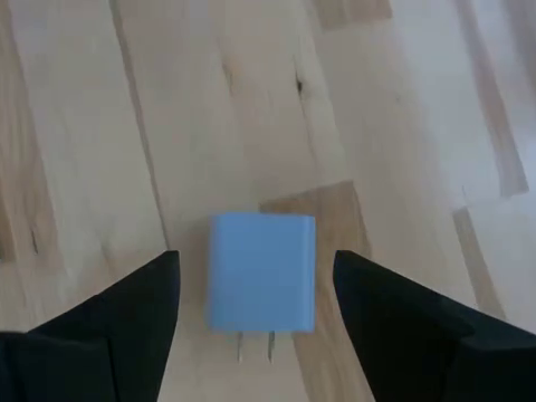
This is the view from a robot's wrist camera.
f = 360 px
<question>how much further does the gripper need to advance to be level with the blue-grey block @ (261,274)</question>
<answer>Approximately 2.5 centimeters.</answer>
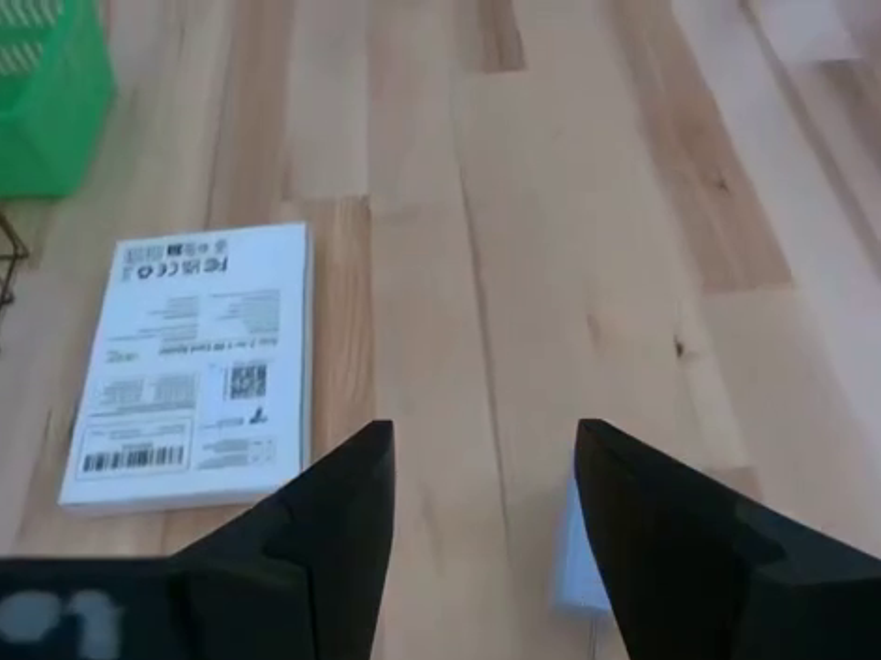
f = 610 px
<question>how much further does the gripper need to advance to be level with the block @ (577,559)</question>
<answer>Approximately 5.6 centimeters.</answer>
